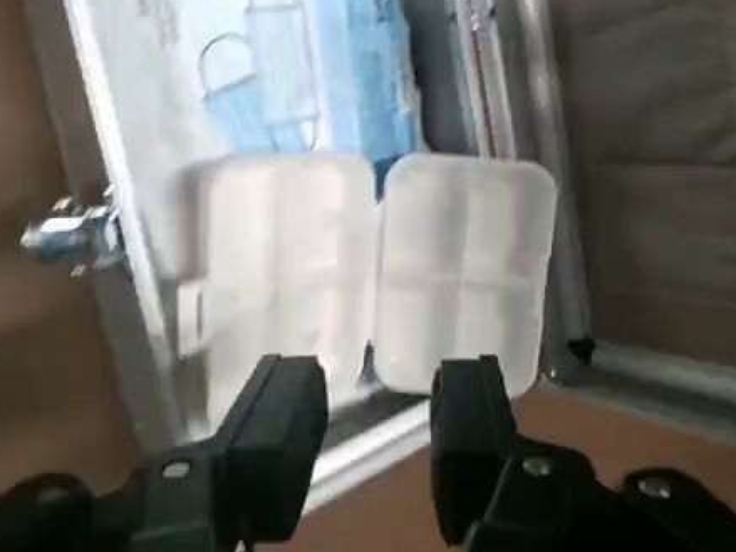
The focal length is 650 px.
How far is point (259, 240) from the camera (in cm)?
25.2
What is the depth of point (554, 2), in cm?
29.4
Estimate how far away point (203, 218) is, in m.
0.25
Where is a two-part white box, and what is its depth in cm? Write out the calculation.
Position in the image: (463, 252)
Endpoints: (178, 292), (544, 292)
Size in pixels = 544 - 178 = 366 px
Real size ≈ 15.0 cm
Depth = focal length · real size / size in pixels = 650 · 15.0 / 366 = 26.6 cm
